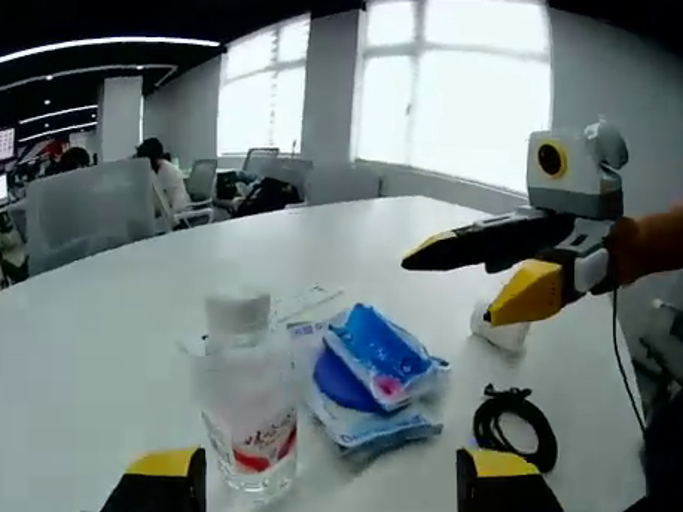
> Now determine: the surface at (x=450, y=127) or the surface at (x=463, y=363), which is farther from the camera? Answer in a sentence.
The surface at (x=450, y=127) is deeper.
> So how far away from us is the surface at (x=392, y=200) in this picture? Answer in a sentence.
I'd estimate 4.7ft.
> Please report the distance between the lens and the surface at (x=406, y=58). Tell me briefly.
Roughly 8.0ft from the viewpoint.
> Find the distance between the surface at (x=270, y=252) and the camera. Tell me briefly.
Around 2.4ft.
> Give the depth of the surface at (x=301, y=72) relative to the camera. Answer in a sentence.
It's 10.6ft away.
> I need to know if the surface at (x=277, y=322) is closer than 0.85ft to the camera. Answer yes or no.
no
